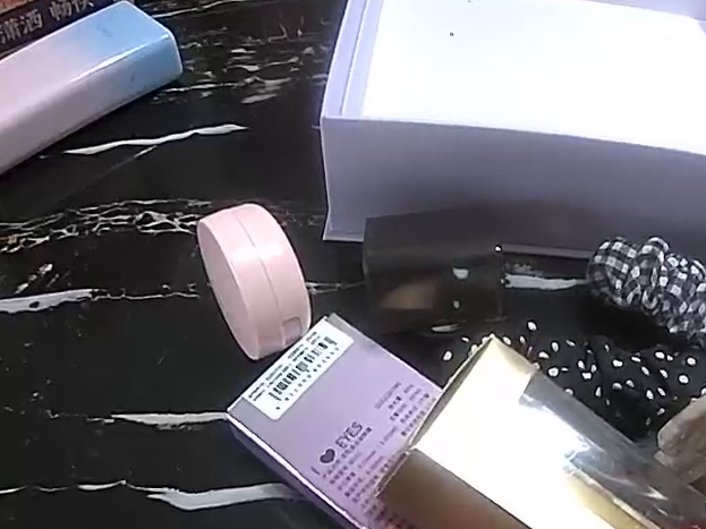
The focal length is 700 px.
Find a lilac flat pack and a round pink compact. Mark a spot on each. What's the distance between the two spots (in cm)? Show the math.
Lilac flat pack: pixel (334, 438), depth ≈ 20.8 cm
Round pink compact: pixel (252, 279), depth ≈ 21.0 cm
Offset across the image ≈ 5.5 cm
Depth offset = 21.0 − 20.8 = 0.2 cm
Total distance = √(offset across the image² + depth offset²) = √(5.5² + 0.2²) = 5.5 cm
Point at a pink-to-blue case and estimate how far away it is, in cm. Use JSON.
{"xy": [60, 99], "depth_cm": 30.4}
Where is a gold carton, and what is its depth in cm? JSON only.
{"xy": [571, 495], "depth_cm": 14.9}
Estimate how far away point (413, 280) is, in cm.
21.2
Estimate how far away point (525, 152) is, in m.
0.225
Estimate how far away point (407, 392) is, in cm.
21.5
